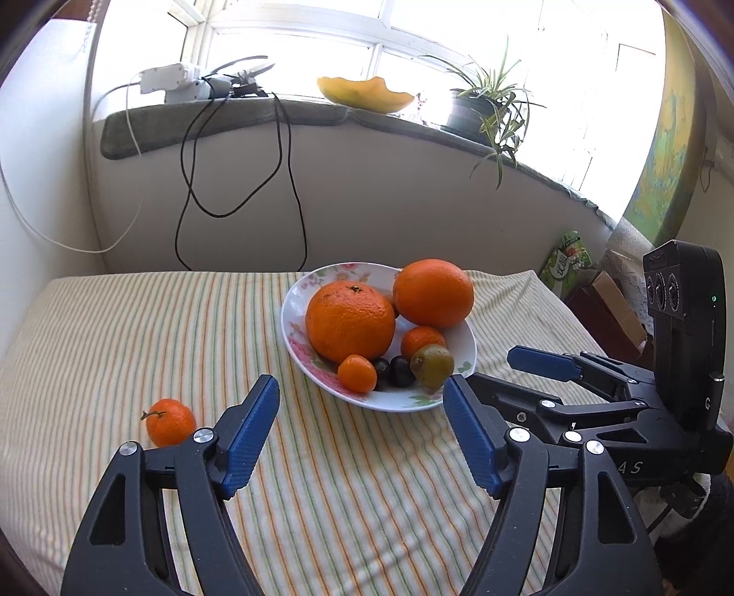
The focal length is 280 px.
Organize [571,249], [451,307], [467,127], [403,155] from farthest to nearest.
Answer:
[571,249], [467,127], [403,155], [451,307]

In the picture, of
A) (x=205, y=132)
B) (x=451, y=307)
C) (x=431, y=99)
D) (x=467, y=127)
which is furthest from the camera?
(x=431, y=99)

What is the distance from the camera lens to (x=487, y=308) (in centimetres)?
35.1

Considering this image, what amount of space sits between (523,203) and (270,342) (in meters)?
0.67

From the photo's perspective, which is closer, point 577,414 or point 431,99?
point 577,414

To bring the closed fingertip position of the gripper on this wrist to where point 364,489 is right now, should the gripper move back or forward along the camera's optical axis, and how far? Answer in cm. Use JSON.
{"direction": "forward", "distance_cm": 2.8}

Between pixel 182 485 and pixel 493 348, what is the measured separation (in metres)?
0.32

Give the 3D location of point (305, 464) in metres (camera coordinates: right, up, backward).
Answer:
(-0.038, -0.108, -0.167)

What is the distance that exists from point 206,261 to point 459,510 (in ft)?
1.72

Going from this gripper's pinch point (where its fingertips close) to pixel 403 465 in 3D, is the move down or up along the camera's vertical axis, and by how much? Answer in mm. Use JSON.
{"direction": "down", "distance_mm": 80}

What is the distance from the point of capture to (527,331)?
0.34 meters

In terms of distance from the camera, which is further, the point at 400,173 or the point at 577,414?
the point at 400,173

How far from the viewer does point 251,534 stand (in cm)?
11.8

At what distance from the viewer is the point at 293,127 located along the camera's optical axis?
36.5 cm

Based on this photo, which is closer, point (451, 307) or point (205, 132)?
point (451, 307)

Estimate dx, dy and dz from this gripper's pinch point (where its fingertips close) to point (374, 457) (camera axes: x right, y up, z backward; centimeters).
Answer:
(0.9, -7.4, -4.9)

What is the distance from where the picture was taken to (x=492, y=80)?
44.0 centimetres

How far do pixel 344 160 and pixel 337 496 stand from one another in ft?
1.51

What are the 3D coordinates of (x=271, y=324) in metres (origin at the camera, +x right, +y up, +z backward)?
(-0.085, -0.019, -0.256)

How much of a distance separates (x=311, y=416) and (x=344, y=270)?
15.7cm

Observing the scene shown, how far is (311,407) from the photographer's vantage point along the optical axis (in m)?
0.20

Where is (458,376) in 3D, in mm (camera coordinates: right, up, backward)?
(40, -30, -110)

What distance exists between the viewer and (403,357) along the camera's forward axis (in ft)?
0.74

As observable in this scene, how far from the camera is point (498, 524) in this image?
0.04 metres

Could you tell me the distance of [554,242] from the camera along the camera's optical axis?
724 millimetres

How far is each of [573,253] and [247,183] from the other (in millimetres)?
874

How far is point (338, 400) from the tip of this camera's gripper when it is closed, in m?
0.09
